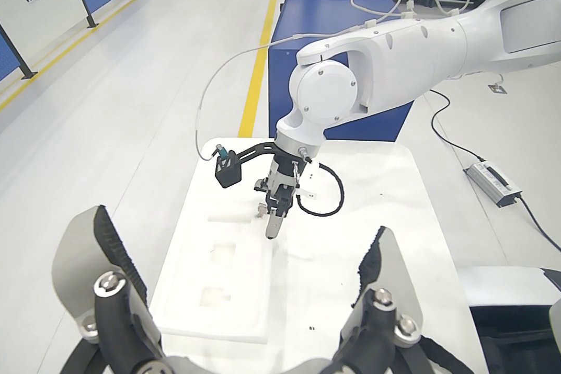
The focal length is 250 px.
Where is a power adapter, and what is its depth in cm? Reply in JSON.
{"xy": [484, 173], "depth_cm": 130.4}
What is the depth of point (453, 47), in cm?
29.0
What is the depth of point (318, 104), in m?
0.319
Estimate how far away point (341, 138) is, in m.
0.798
